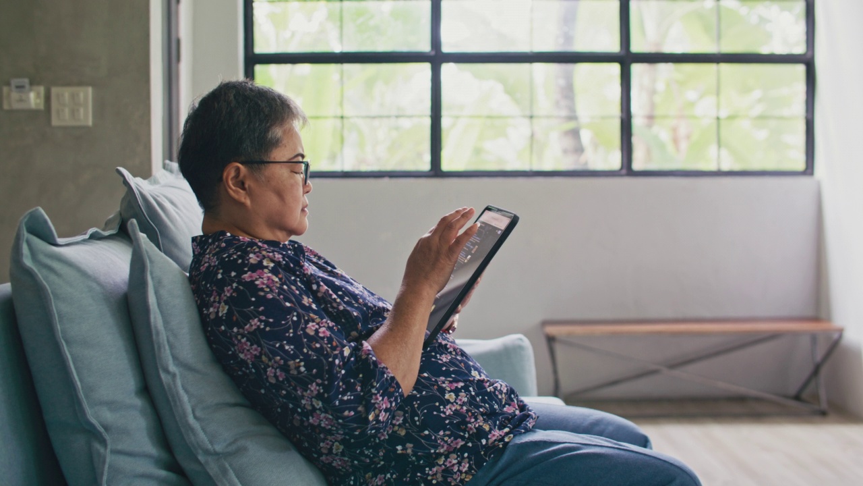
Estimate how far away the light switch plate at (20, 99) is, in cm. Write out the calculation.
Endpoints: (2, 97), (44, 97)
Real size: about 15.1 cm
Size in the image = 44 - 2 = 42 px
Focal length: about 700 px
Distance = focal length * real size / size in the image = 700 * 15.1 / 42 = 251.7 cm
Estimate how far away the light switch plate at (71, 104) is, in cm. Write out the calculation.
Endpoints: (50, 105), (92, 105)
Real size: about 15.1 cm
Size in the image = 92 - 50 = 42 px
Distance = focal length * real size / size in the image = 700 * 15.1 / 42 = 251.7 cm
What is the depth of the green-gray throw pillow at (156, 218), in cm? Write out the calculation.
Endpoints: (173, 162), (173, 262)
Real size: about 18.7 cm
Size in the image = 262 - 162 = 100 px
Distance = focal length * real size / size in the image = 700 * 18.7 / 100 = 130.9 cm
